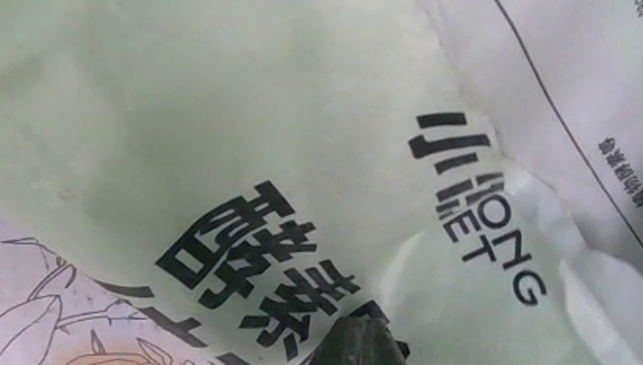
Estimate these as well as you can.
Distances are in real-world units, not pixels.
Judging from the image, how far is pixel (30,207) from pixel (171,113)?

1 in.

Quick one: depth of pixel (171,113)?

5 in.

Would you say pixel (515,249) lies more than 10 in from where the camera is? Reply YES or NO.

NO.

Give the depth of pixel (30,207) relative to the camera.

5 in.

what is distance of pixel (28,287) to the camera

5 in.

Compute the depth of pixel (263,265) in camera coordinates.

5 in.

In this picture, how far from the camera is pixel (127,54)?

5 in.

Depth of pixel (573,79) from the viewer?

5 in.

